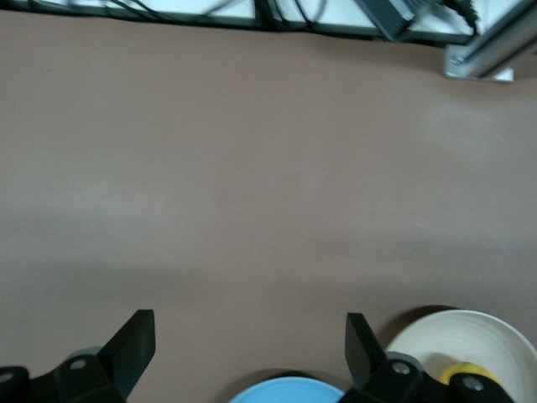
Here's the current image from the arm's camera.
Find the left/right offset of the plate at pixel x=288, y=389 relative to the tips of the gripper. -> right 0.029 m
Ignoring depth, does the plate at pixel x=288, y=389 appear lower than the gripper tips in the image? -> yes
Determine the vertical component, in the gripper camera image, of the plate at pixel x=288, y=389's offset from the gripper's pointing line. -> down 0.160 m
